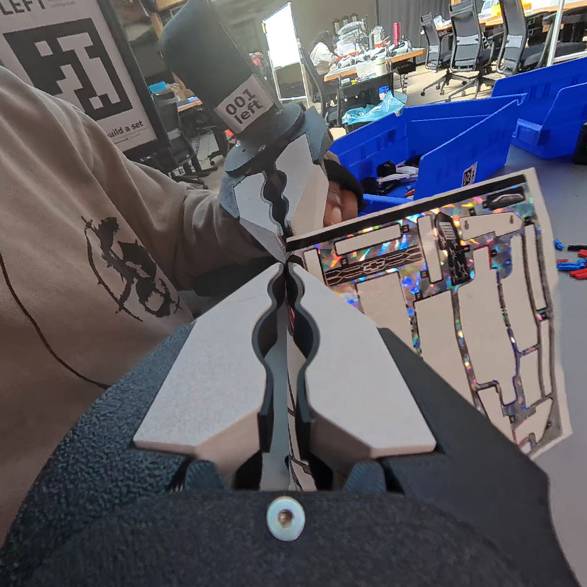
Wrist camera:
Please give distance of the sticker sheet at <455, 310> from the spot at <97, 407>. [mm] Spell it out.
one hundred fifty-one millimetres
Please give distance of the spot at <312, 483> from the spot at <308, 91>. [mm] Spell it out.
five thousand ten millimetres
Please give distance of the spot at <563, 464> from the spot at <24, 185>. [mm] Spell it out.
four hundred twenty-three millimetres
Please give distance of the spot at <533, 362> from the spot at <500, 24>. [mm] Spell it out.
five thousand four hundred six millimetres
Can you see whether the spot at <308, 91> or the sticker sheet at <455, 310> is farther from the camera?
the spot at <308, 91>
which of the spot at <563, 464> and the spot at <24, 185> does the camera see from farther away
the spot at <24, 185>
